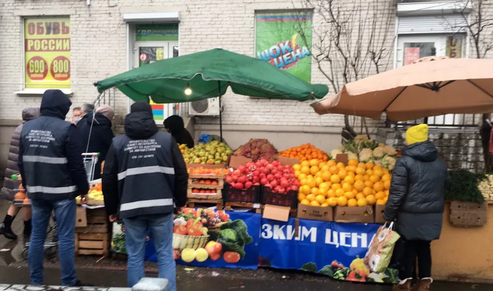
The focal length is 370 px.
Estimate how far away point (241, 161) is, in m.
5.40
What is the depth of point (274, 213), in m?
4.50
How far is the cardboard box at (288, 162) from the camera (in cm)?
539.5
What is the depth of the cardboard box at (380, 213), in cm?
433.2
